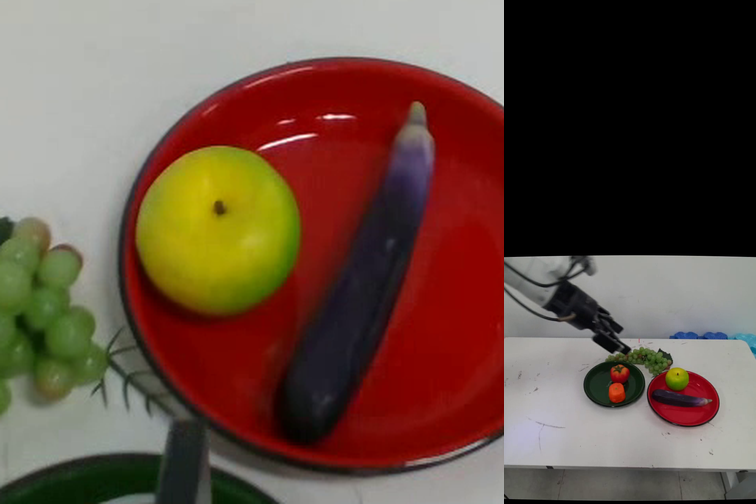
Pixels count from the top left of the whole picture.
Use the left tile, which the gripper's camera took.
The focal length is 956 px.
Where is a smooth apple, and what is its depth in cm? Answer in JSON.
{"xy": [219, 229], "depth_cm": 45.8}
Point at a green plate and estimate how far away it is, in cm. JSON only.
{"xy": [72, 502], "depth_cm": 45.2}
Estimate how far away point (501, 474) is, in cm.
47.9
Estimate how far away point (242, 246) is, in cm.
45.9
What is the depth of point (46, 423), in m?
0.491
